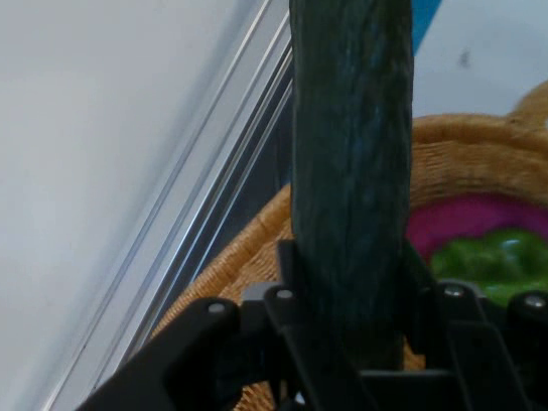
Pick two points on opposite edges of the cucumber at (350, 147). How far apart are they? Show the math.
Actual size ≈ 3.0 cm
Edge pixels: (293, 148), (410, 147)
Size in the image = sqrt((410 - 293)^2 + (148 - 147)^2) = 117 px
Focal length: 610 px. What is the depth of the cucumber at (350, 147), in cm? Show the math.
Depth = focal length * actual size / size in the image = 610 * 3.0 / 117 = 15.6 cm
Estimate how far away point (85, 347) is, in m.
0.569
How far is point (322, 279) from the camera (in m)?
0.160
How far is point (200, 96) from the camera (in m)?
0.623
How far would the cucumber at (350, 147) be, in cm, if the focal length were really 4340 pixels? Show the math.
Depth = focal length * actual size / size in the image = 4340 * 3.0 / 117 = 111.3 cm
